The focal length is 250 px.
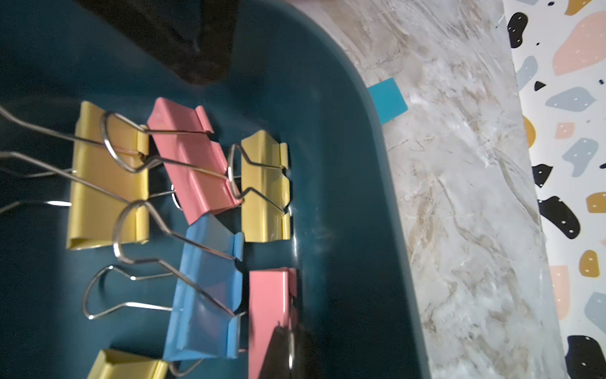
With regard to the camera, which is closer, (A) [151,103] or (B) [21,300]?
(B) [21,300]

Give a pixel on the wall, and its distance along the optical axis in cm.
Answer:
(344,170), 11.3 cm

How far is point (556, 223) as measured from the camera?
306 mm

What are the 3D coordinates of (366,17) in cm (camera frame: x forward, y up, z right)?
(22.1, 13.8, 5.5)

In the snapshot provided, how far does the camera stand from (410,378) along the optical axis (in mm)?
88

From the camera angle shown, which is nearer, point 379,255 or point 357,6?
point 379,255

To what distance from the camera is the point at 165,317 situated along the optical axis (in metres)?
0.105

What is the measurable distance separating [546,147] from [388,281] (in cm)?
36.5

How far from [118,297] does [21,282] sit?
3.3cm

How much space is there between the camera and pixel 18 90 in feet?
0.298

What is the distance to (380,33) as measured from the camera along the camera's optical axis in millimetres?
225

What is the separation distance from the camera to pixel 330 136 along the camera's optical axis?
0.117 metres

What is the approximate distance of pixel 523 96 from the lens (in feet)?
1.164

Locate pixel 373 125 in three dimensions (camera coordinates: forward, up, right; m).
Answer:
(0.100, 0.024, 0.028)

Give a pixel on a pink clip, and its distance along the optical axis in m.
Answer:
(268, 306), 0.106 m

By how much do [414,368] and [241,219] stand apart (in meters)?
0.091

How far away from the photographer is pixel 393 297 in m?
0.093

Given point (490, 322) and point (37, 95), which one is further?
point (490, 322)

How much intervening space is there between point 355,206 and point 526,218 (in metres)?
0.274
